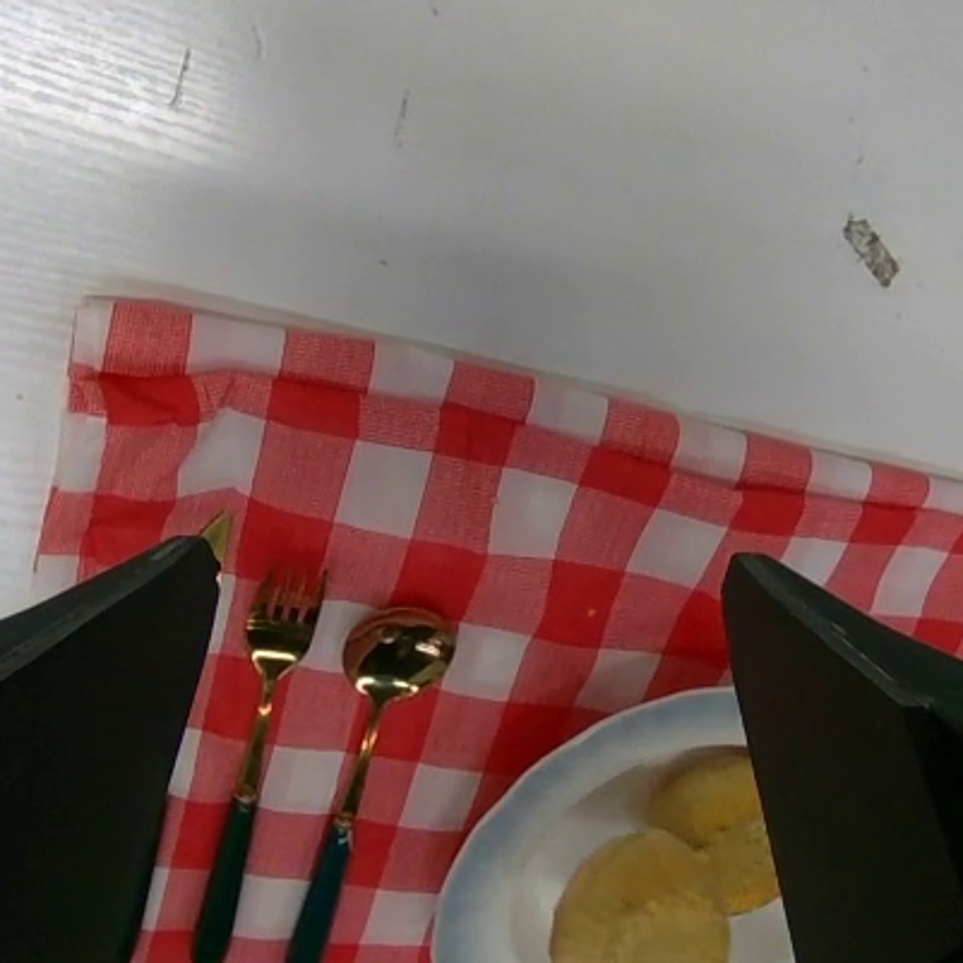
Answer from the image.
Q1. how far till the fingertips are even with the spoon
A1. About 2.9 in along the axis.

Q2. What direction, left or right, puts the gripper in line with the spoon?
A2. I'd say left.

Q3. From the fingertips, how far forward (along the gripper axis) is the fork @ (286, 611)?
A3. Roughly 3.3 in ahead of the tips.

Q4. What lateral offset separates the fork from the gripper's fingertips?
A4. From here, 2.7 in to the left.

